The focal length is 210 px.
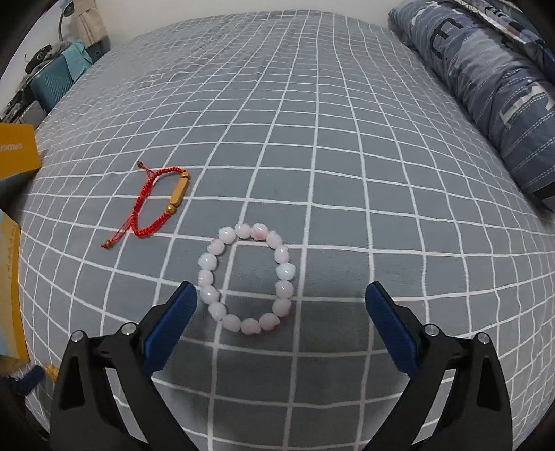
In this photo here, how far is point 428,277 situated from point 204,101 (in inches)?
13.54

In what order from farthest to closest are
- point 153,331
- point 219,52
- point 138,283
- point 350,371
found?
point 219,52
point 138,283
point 350,371
point 153,331

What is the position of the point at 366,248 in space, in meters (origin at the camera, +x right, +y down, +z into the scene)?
(0.061, 0.017, 0.149)

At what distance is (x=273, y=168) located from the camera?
18.7 centimetres

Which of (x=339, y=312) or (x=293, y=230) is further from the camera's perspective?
(x=293, y=230)

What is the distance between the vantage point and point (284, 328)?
0.400 feet

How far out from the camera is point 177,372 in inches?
4.05

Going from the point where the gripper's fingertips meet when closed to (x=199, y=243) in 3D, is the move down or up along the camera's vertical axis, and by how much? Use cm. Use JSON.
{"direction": "up", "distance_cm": 2.4}

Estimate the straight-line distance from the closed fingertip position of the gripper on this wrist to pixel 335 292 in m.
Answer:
0.04

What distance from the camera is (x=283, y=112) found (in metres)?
0.24

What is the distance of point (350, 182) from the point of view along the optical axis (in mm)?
182

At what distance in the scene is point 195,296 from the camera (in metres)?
0.11

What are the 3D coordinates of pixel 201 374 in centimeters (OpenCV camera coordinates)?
(-5.2, 9.4, 10.4)

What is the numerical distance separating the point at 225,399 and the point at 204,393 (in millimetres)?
14

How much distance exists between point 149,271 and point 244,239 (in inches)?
3.05

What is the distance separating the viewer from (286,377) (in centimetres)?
10.7

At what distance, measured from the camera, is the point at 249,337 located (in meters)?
0.12

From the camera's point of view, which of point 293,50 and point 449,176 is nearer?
point 449,176

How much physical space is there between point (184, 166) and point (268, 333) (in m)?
0.17

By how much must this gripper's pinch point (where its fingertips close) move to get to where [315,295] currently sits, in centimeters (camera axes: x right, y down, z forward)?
(2.0, 0.8, 0.4)

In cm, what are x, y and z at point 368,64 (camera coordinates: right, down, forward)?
(20.4, -39.0, 37.4)

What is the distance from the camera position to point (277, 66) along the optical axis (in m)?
0.34

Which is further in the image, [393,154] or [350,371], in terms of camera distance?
[393,154]

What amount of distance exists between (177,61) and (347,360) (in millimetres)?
661

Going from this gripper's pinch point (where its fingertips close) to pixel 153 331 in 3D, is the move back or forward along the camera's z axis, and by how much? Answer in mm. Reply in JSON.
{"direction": "back", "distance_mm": 66}

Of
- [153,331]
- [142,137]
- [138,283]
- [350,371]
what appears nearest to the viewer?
[153,331]

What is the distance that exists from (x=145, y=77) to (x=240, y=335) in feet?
1.93
